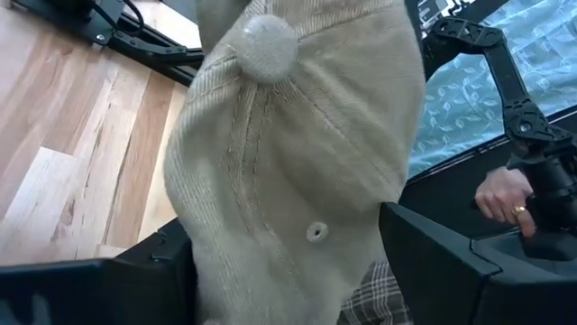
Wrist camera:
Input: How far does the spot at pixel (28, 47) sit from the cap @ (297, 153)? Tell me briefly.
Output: From the cap @ (297, 153) to the spot at pixel (28, 47) it is 18.8 inches.
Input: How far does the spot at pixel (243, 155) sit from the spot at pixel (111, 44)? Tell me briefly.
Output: From the spot at pixel (111, 44) to the spot at pixel (243, 155) it is 19.6 inches.
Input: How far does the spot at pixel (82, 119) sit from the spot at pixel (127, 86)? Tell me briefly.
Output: From the spot at pixel (127, 86) to the spot at pixel (82, 119) it is 3.8 inches.
